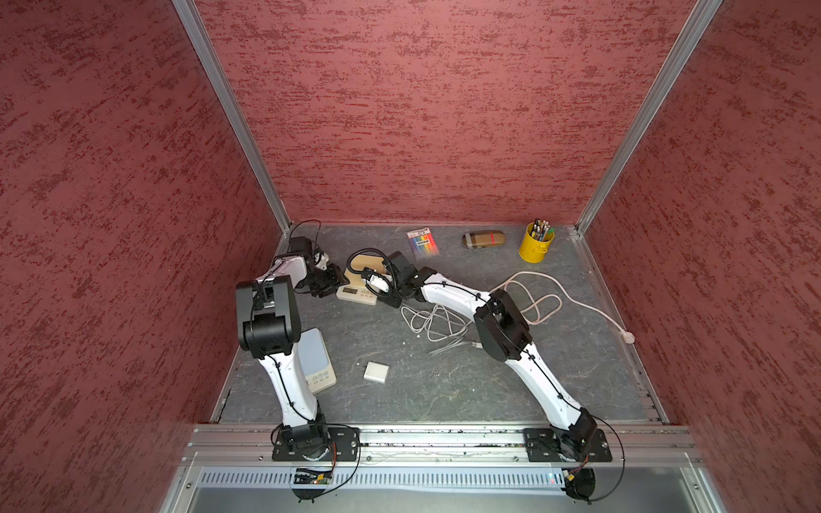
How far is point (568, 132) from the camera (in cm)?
96.2
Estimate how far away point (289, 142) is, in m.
0.99
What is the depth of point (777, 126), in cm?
58.8
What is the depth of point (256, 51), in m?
0.80
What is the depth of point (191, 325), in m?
0.76
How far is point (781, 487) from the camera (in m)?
0.58
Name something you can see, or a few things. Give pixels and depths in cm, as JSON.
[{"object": "brown plaid pencil case", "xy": [471, 239], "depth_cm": 114.7}, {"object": "rainbow highlighter pack", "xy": [423, 242], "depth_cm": 115.1}, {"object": "yellow pen cup", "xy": [533, 250], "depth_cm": 107.1}, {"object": "pens in cup", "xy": [541, 228], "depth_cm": 98.6}, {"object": "white grey kitchen scale", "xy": [320, 364], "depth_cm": 86.8}, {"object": "small white square box", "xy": [375, 371], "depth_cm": 85.4}]
